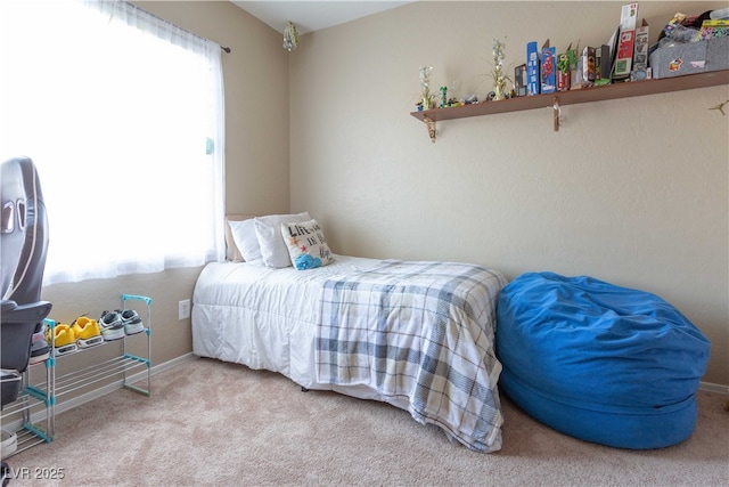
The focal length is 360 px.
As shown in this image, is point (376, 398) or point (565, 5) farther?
point (565, 5)

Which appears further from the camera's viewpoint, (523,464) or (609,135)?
(609,135)

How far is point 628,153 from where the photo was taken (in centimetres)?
214

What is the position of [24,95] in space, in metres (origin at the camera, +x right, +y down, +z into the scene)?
(-1.52, -0.66, 1.61)

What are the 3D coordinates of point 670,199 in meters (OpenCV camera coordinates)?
(1.75, -0.25, 2.06)

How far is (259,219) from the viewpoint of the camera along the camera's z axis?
2.47m

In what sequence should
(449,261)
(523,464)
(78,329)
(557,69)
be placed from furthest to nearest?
(449,261) → (557,69) → (78,329) → (523,464)

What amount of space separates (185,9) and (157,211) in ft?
4.33

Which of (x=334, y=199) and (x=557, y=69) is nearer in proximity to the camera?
(x=557, y=69)

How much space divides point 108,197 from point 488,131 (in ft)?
7.77

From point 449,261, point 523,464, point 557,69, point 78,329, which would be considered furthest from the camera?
point 449,261

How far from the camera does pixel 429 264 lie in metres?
2.41

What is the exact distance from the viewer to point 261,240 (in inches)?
94.4

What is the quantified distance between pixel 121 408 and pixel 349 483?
1279 mm

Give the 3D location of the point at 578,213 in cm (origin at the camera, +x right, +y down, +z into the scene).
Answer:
(136, -19, 228)

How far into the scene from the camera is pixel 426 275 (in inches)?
78.6

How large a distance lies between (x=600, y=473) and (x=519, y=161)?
178cm

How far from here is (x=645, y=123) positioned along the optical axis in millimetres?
2090

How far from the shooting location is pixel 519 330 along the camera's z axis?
172cm

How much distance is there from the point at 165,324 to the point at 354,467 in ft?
5.11

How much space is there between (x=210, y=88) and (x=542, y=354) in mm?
2560

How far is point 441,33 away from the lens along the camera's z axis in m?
2.61

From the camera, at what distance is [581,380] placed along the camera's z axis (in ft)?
4.91
